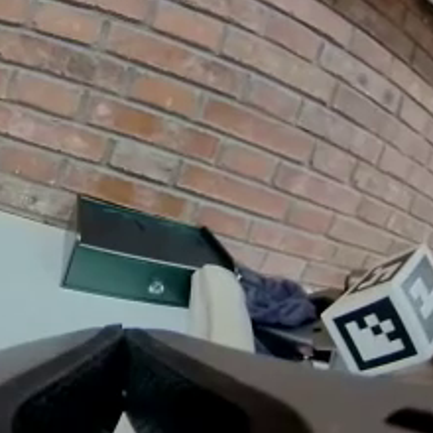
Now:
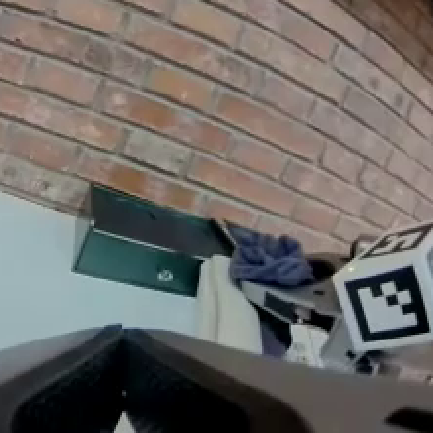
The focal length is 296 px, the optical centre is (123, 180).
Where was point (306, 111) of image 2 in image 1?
[294, 112]
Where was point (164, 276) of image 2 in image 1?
[154, 288]
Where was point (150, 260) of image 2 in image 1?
[140, 273]
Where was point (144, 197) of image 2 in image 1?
[133, 207]
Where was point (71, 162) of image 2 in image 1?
[58, 174]
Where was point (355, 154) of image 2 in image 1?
[346, 153]
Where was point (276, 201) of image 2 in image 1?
[268, 205]
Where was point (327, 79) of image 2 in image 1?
[314, 79]
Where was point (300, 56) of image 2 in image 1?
[285, 56]
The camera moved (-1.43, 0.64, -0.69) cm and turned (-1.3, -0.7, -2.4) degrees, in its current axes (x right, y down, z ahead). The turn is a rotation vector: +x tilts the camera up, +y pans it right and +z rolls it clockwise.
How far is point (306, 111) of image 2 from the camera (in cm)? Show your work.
Match in image 1: (294, 112)
Lens distortion: too large to triangulate
Depth: about 48.7 cm
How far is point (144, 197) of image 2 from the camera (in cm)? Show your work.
Match in image 1: (133, 207)
Lens distortion: small
Corrected for the turn = (133, 207) rotated by (1.3, 0.7, 2.4) degrees = (136, 201)
Disparity in x = 136 - 144 = -8 px, too small to triangulate
Depth: about 52.9 cm
